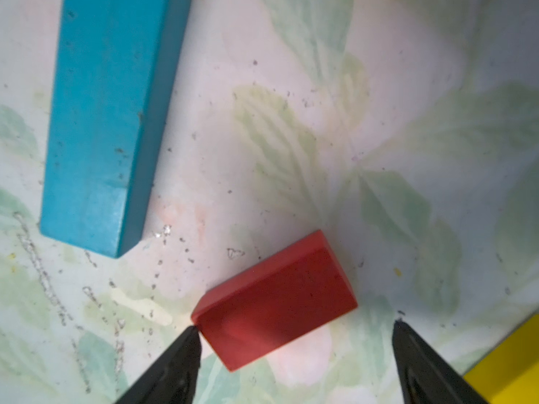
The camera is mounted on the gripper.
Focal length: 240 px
how far left right up down to get on the light blue block near <124, 18>
Give it in m. Round it.
Answer: left by 0.05 metres / up by 0.10 metres
Figure out if the end effector must move up or down in its own image frame to point at the red block near <293, 292>.
Answer: up
